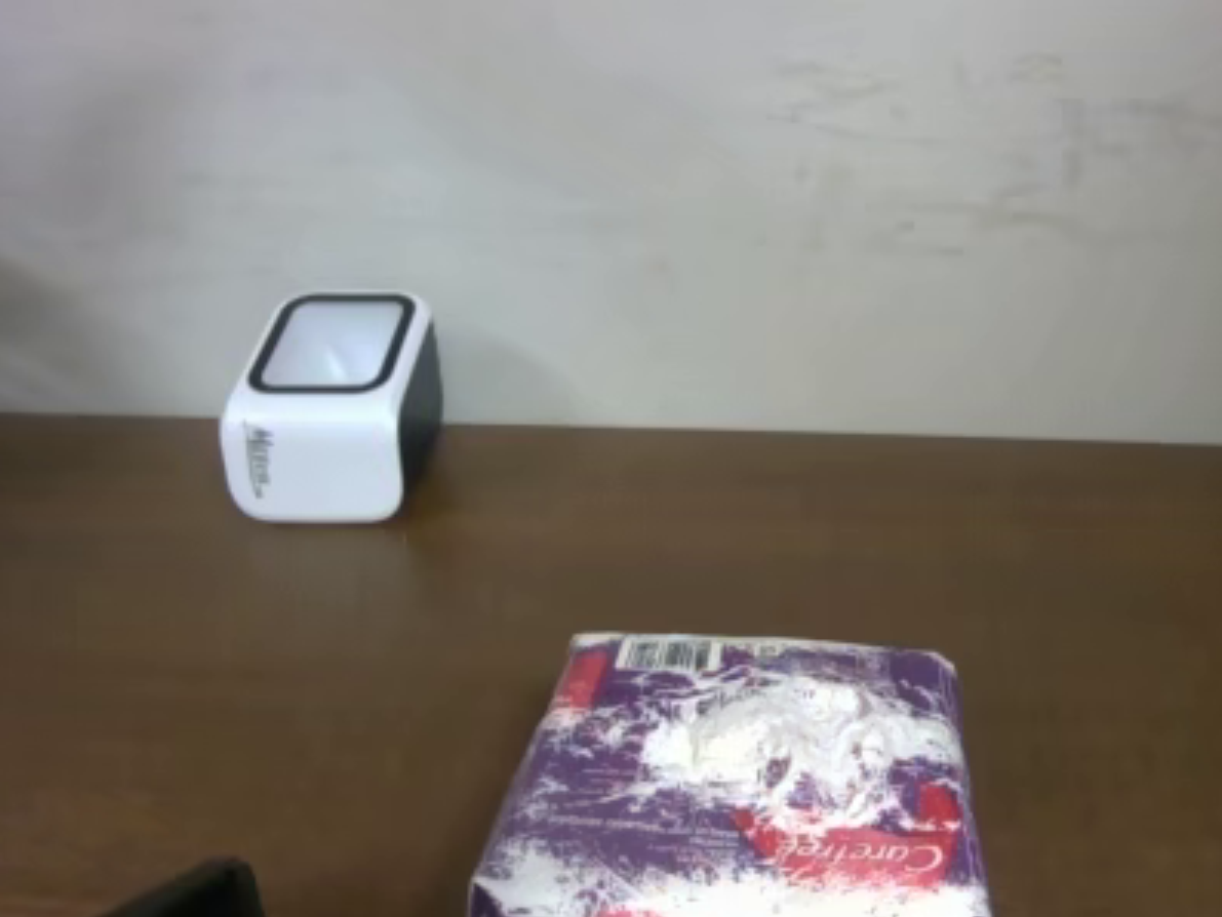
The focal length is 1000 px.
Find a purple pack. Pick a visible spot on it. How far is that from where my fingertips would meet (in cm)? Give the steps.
Where the fingertips would meet: pixel (755, 916), depth ~ 9.5 cm
Purple pack: pixel (727, 893), depth ~ 24.1 cm
Forward = object depth - fingertip depth = 24.1 - 9.5 = 14.6 cm
Right of the fingertips ~ -0.7 cm
Down from the fingertips ~ 4.8 cm
Straight-line distance = sqrt(forward**2 + right**2 + down**2) = sqrt(14.6**2 + (-0.7)**2 + 4.8**2) = 15.4 cm
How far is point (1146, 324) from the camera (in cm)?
58.8
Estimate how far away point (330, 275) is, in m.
0.598
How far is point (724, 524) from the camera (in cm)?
52.8
